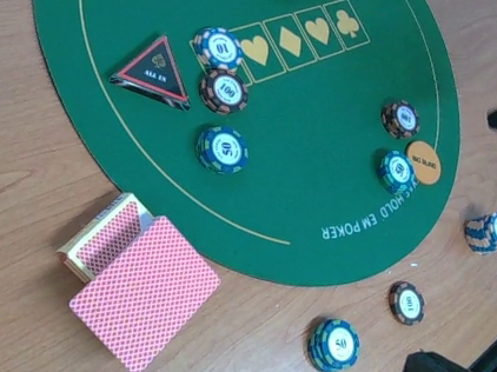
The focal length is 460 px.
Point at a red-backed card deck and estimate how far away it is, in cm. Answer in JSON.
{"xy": [144, 297], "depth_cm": 30.0}
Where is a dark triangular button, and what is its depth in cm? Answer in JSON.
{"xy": [151, 73], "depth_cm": 36.8}
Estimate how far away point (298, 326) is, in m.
0.38
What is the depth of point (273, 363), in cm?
36.6
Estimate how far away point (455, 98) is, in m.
0.55
